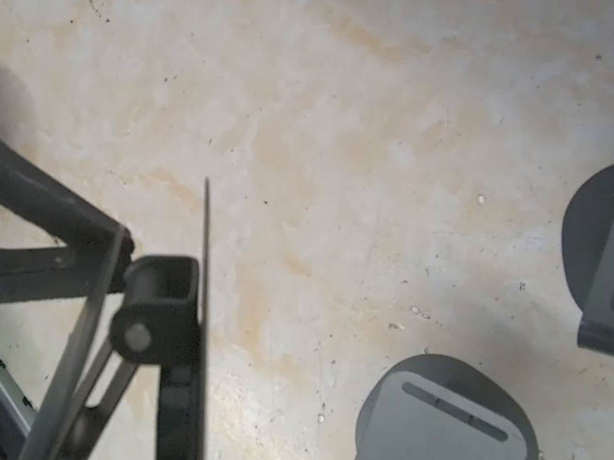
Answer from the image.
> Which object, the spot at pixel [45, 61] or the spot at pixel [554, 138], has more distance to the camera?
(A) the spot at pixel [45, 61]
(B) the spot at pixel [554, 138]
A
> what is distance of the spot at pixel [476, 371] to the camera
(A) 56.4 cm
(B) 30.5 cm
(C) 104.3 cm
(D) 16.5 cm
B
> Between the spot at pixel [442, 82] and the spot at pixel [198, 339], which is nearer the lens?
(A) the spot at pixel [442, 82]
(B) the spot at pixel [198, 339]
B
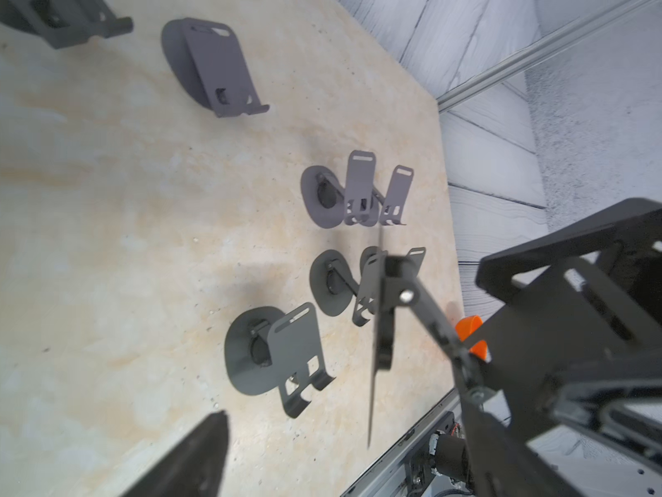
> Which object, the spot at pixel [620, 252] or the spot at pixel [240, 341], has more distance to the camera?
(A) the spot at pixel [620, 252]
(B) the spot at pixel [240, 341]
B
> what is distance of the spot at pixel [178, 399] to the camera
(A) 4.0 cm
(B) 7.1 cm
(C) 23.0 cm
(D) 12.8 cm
C
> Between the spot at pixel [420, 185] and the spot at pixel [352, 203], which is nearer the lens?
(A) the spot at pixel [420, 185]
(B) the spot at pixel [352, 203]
B
